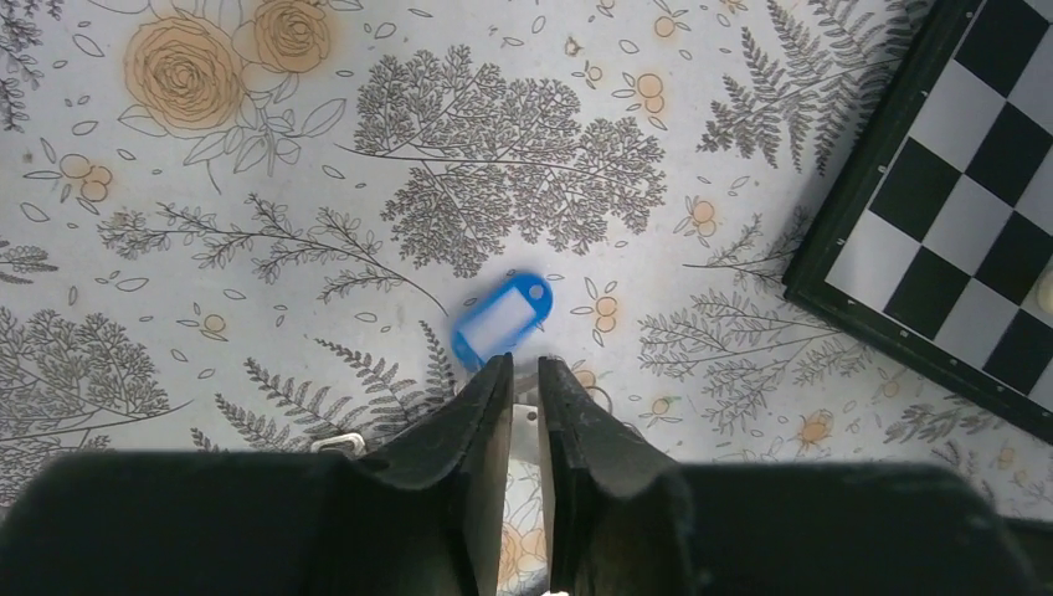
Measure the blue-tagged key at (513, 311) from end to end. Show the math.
Real size ≈ 5.0 cm
Endpoints: (457, 357), (548, 284)
Size in the image = √((548 − 457)² + (357 − 284)²) = 117 px
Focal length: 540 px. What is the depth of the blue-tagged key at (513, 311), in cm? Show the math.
Depth = focal length × real size / size in the image = 540 × 5.0 / 117 = 23.1 cm
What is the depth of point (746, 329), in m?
0.258
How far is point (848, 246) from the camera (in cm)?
23.5
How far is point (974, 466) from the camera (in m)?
0.305
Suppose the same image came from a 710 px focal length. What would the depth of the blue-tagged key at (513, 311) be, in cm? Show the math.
Depth = focal length × real size / size in the image = 710 × 5.0 / 117 = 30.3 cm
